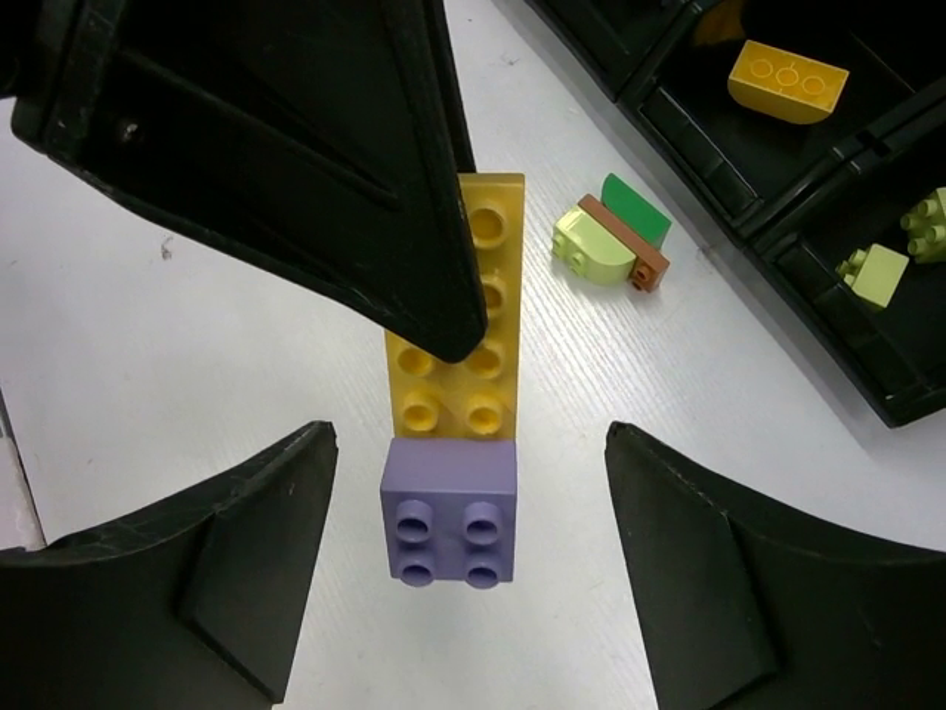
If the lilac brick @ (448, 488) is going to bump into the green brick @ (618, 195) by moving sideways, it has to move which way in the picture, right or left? right
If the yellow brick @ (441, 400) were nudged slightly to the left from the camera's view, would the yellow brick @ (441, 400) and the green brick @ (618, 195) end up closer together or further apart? further apart
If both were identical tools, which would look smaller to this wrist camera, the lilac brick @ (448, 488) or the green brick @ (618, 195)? the green brick
